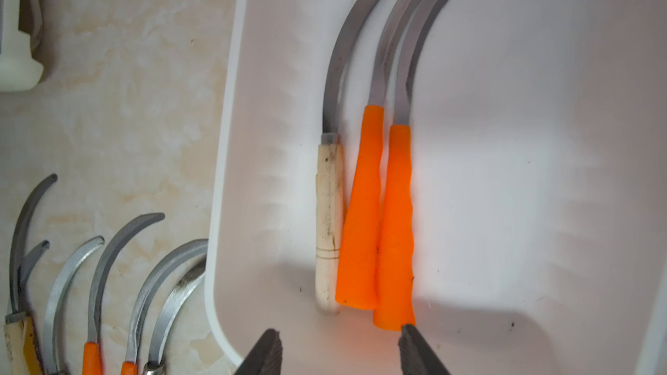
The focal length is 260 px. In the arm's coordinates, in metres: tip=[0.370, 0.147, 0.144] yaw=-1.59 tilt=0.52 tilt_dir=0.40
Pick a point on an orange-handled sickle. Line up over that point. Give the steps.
Orange-handled sickle: pixel (356, 274)
Going straight down, the gripper lands at: (374, 271)
Error right in the picture ≈ -0.014 m
Error up in the picture ≈ -0.003 m
Picture right, in the arm's axes = (cos(yaw), sin(yaw)) = (cos(-1.59), sin(-1.59)) = (-0.019, -1.000)
Picture up, in the arm's axes = (-sin(yaw), cos(yaw)) = (1.000, -0.019)
Move = error right × picture right + error up × picture up = -0.014 × (-0.019, -1.000) + (-0.003) × (1.000, -0.019) = (-0.003, 0.014) m
Goal = tip + move = (0.370, 0.147) + (-0.003, 0.014) = (0.367, 0.161) m
Distance to move = √((-0.003)² + 0.014²) = 0.014 m
Already lined up (within 0.02 m)? 0.014 < 0.02, so yes
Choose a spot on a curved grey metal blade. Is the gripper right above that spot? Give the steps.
Curved grey metal blade: pixel (147, 219)
Going straight down, the gripper lands at: (374, 271)
Error right in the picture ≈ -0.240 m
Error up in the picture ≈ 0.027 m
Picture right, in the arm's axes = (cos(yaw), sin(yaw)) = (cos(-1.59), sin(-1.59)) = (-0.019, -1.000)
Picture up, in the arm's axes = (-sin(yaw), cos(yaw)) = (1.000, -0.019)
Move = error right × picture right + error up × picture up = -0.240 × (-0.019, -1.000) + 0.027 × (1.000, -0.019) = (0.032, 0.239) m
Goal = tip + move = (0.370, 0.147) + (0.032, 0.239) = (0.402, 0.386) m
Distance to move = √(0.032² + 0.239²) = 0.241 m
Lined up (within 0.02 m)? 0.241 ≥ 0.02, so no
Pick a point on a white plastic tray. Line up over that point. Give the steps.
White plastic tray: pixel (569, 107)
Going straight down, the gripper lands at: (374, 271)
Error right in the picture ≈ 0.133 m
Error up in the picture ≈ 0.111 m
Picture right, in the arm's axes = (cos(yaw), sin(yaw)) = (cos(-1.59), sin(-1.59)) = (-0.019, -1.000)
Picture up, in the arm's axes = (-sin(yaw), cos(yaw)) = (1.000, -0.019)
Move = error right × picture right + error up × picture up = 0.133 × (-0.019, -1.000) + 0.111 × (1.000, -0.019) = (0.108, -0.135) m
Goal = tip + move = (0.370, 0.147) + (0.108, -0.135) = (0.478, 0.012) m
Distance to move = √(0.108² + (-0.135)²) = 0.173 m
Already lined up (within 0.02 m)? 0.173 ≥ 0.02, so no
